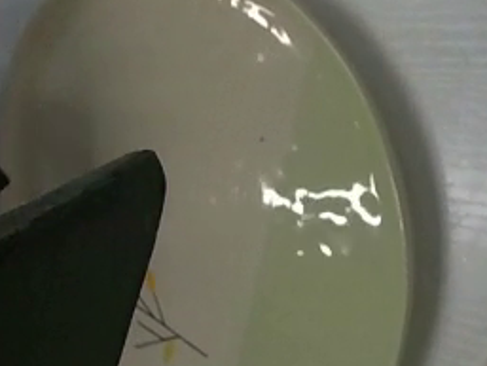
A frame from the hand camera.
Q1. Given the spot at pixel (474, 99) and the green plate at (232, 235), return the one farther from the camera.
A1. The green plate at (232, 235)

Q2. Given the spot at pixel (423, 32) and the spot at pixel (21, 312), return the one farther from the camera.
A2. The spot at pixel (423, 32)

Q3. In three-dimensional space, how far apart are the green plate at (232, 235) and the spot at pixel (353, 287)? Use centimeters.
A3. Around 5.5 cm

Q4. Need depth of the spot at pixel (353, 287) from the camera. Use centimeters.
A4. Around 25.7 cm

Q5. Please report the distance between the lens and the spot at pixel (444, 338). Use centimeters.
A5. Around 23.8 cm

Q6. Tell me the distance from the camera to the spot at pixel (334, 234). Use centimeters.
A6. Around 25.8 cm

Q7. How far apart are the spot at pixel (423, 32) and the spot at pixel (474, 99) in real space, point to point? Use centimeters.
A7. Around 2.6 cm

